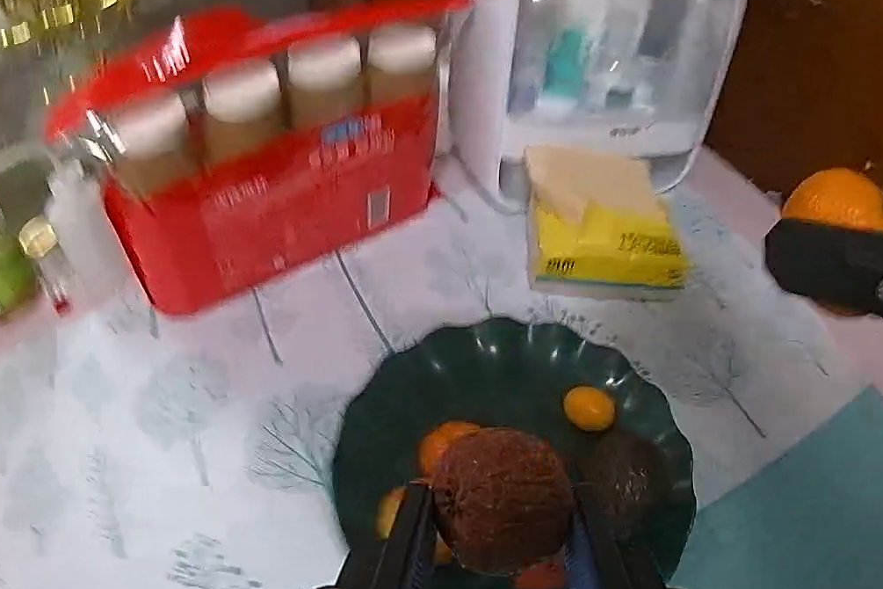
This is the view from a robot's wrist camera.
Would it be a mistake to say the round brown fruit at (503, 499) is farther from the camera than the yellow tissue pack?
Options: no | yes
Answer: yes
Suppose a depth-based mist overlay is applied to the picture. Which of the yellow tissue pack or the round brown fruit at (503, 499) would be hidden less by the mist?
Options: the yellow tissue pack | the round brown fruit
Answer: the round brown fruit
Suppose the image is cut down the middle and the two halves trade places. Would the part of the white organiser at (600, 51) then sit in the left-hand half?
Options: yes | no
Answer: yes
Measuring x from the photo's centre, increasing to the right, is the yellow tissue pack's horizontal error negative or positive?
Options: negative | positive
Answer: positive
Which of the dark brown fruit at (624, 473) or the yellow tissue pack would a wiper moving downward from the image's top border reach sooner?
Options: the dark brown fruit | the yellow tissue pack
Answer: the yellow tissue pack
